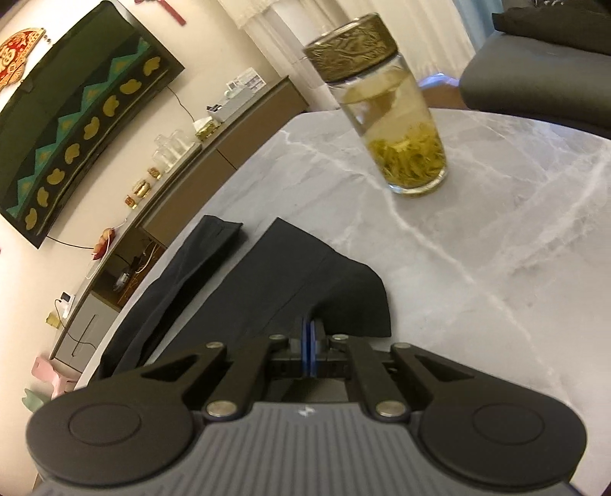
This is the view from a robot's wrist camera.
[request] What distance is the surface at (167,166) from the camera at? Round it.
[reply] 1.54 m
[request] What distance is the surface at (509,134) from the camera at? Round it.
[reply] 0.21 m
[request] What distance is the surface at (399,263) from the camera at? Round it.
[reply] 0.21 m
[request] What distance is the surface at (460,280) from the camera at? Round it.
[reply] 0.17 m
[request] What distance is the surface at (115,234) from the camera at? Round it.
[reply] 1.50 m
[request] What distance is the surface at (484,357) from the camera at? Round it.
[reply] 0.13 m
